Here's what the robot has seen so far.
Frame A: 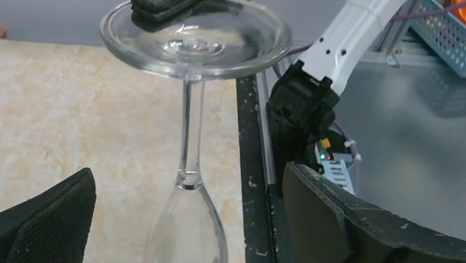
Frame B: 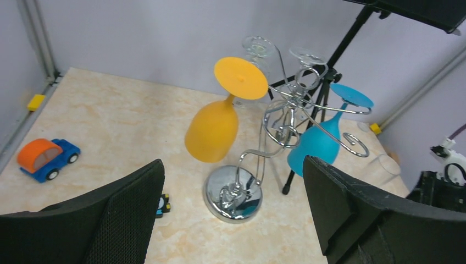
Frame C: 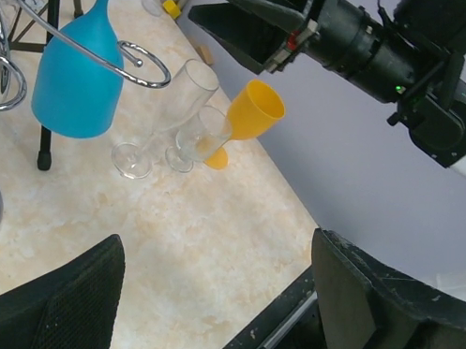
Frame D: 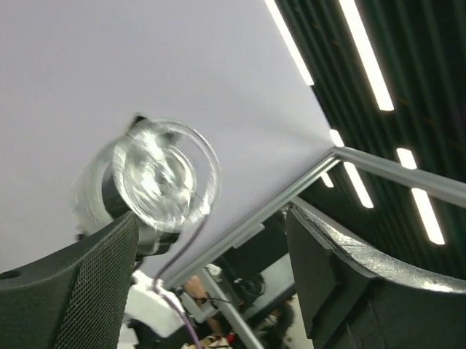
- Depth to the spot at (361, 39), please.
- approx. 208.3 cm
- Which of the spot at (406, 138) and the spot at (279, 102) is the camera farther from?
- the spot at (406, 138)
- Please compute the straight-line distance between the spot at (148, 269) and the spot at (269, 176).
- approx. 41.2 cm
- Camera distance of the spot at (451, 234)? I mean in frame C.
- approx. 79.5 cm
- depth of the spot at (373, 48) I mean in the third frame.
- approx. 36.0 cm
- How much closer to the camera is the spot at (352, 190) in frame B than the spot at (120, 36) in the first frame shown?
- 2.9 cm
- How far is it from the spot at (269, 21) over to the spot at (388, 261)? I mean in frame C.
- approx. 71.6 cm
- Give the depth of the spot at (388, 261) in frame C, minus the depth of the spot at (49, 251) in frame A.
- 79.2 cm
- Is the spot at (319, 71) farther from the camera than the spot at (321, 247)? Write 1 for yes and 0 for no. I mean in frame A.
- 1
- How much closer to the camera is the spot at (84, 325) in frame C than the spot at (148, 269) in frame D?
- 72.9 cm
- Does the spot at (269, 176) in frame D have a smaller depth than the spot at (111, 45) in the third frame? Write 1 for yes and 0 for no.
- 0
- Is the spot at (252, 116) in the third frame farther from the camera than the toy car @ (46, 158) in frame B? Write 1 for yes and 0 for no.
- 1
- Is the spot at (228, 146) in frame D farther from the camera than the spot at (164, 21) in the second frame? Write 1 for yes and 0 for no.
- 1
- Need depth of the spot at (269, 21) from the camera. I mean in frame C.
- approx. 32.5 cm
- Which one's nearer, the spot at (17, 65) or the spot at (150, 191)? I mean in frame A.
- the spot at (150, 191)
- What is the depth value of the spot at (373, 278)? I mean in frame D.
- approx. 7.3 cm
